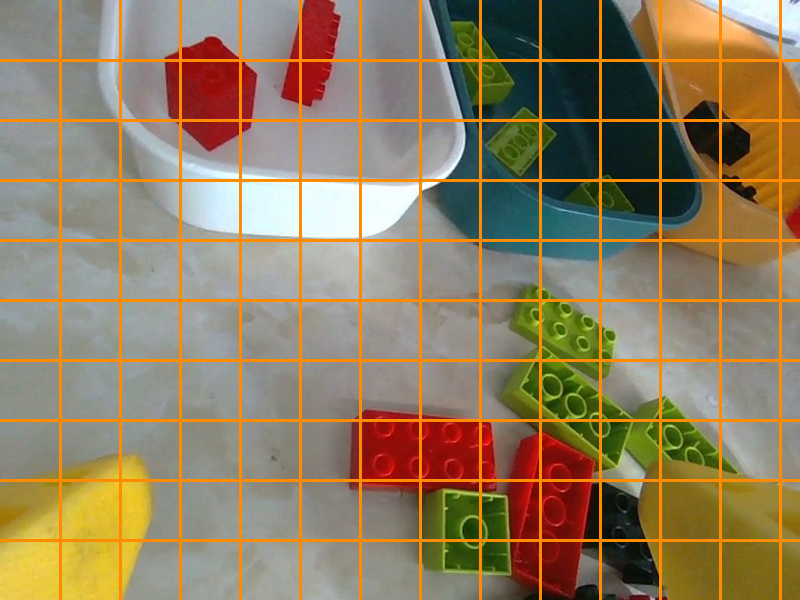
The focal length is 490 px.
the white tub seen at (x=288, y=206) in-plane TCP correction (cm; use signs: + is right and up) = [-5, +1]
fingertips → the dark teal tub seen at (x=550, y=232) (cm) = 21
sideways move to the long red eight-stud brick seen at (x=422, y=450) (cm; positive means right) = +1
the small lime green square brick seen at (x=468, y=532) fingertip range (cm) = 14
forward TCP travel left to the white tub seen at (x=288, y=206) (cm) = 15
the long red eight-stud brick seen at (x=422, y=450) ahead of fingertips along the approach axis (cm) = 9
